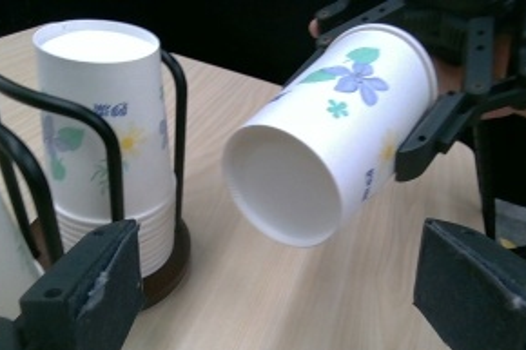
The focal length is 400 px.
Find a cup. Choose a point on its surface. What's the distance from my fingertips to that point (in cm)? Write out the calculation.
Where the fingertips would meet: pixel (275, 244), depth ≈ 11.4 cm
Cup: pixel (309, 153), depth ≈ 13.4 cm
Ahead = object depth − fingertip depth = 13.4 − 11.4 = 2.0 cm
Right of the fingertips ≈ 1.3 cm
Down from the fingertips ≈ -2.9 cm
Total distance = √(ahead² + right² + down²) = √(2.0² + 1.3² + (-2.9)²) = 3.8 cm
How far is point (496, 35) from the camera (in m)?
0.188
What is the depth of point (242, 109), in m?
0.454
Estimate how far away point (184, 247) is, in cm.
26.5
